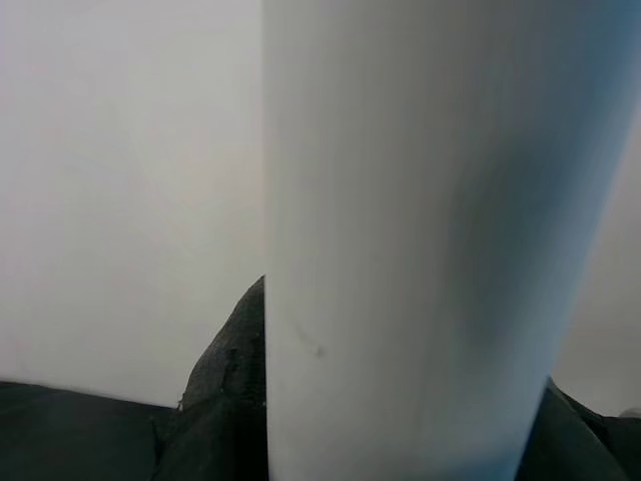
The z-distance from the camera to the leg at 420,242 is 5.9 cm.
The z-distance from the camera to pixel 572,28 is 6.6 cm.
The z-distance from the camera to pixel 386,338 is 6.2 cm.
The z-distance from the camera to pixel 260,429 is 6.1 cm.
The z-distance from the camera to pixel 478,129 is 5.3 cm.
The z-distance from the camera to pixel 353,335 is 6.4 cm.
